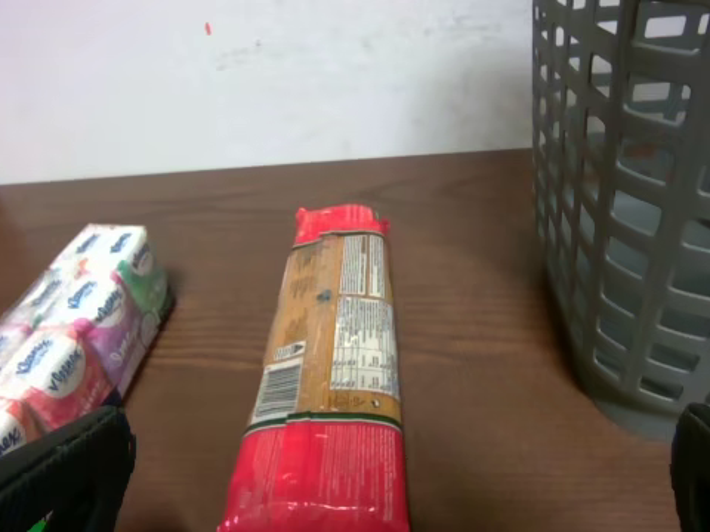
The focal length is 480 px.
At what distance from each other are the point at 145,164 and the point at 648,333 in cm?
62.2

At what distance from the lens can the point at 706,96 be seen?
0.488 feet

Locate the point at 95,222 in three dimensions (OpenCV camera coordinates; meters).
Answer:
(-0.297, -0.050, 0.551)

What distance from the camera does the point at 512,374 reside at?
0.313 meters

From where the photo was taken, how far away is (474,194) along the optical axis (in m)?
0.520

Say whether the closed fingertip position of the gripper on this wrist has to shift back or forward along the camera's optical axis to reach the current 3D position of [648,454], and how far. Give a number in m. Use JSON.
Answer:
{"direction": "back", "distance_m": 0.018}

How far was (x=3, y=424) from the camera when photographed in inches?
8.96

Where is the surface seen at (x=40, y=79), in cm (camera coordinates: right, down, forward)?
(-38.7, -23.0, 59.1)

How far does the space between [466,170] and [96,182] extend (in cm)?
48.6

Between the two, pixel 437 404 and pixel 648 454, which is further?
pixel 437 404

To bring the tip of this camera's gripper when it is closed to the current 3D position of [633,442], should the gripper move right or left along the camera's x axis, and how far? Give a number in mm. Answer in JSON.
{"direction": "right", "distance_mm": 48}

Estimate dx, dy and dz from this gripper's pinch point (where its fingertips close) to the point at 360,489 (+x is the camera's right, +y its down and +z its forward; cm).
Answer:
(0.2, 7.3, 13.3)

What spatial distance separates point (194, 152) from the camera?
0.635 metres

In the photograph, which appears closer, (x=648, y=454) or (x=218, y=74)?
(x=648, y=454)

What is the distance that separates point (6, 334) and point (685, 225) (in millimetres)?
350

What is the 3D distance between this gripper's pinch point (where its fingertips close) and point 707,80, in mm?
152

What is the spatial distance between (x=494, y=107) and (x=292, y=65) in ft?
0.810

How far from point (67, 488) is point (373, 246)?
32.3 cm

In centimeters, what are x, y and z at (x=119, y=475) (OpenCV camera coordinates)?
(-4.5, 4.0, 9.2)

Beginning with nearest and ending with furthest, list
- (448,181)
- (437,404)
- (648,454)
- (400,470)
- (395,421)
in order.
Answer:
(648,454) < (400,470) < (395,421) < (437,404) < (448,181)

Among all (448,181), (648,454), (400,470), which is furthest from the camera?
(448,181)

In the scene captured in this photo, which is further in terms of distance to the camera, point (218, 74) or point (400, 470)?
point (218, 74)

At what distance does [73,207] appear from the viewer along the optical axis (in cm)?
58.7

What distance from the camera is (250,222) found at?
1.691 feet

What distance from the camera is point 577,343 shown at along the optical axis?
0.935 feet

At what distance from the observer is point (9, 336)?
0.920 ft

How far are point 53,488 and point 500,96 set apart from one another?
1.944 ft
